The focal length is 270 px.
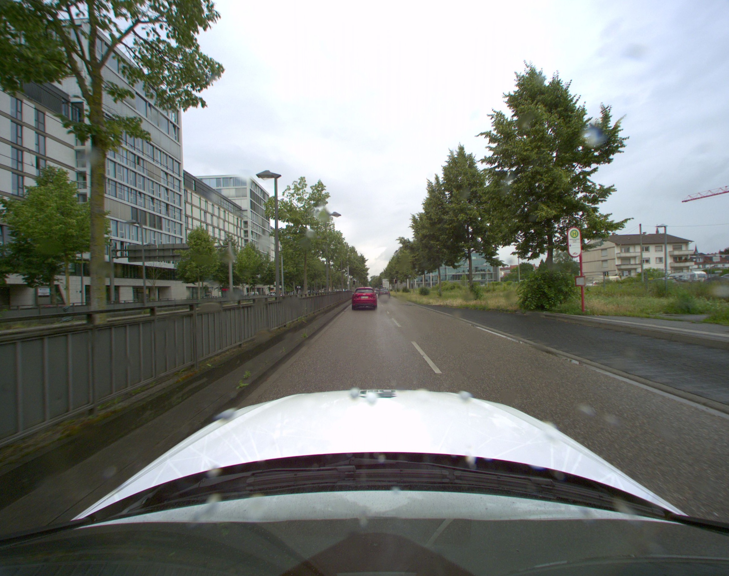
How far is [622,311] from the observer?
1067 cm

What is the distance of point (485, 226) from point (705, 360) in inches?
625

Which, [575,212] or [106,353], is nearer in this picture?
[106,353]

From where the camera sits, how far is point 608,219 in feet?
34.2

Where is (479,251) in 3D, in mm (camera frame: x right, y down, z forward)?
(8499, -2664, 21110)

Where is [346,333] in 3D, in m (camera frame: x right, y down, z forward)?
(-0.80, 1.61, 9.42)

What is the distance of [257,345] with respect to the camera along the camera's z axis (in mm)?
5772

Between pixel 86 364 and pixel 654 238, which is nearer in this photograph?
pixel 86 364

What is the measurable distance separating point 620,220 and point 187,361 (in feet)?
46.8

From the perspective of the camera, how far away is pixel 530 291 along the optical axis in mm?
12494

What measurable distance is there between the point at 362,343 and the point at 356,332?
6.98ft

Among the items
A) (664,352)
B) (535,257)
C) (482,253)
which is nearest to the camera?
(664,352)

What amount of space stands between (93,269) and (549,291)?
46.9 ft

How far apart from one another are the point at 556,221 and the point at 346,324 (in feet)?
35.4

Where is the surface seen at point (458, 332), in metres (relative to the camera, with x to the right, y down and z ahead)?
(2.99, 1.52, 9.20)

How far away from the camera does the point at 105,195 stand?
316 centimetres

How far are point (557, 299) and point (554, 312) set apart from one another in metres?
0.83

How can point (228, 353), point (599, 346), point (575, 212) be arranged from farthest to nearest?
point (575, 212)
point (599, 346)
point (228, 353)

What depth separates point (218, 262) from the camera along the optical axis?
80.7 feet

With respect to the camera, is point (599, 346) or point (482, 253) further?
point (482, 253)

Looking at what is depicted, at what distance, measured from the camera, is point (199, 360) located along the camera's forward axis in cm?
398

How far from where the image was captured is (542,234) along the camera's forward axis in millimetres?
12390

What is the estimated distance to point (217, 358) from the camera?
177 inches
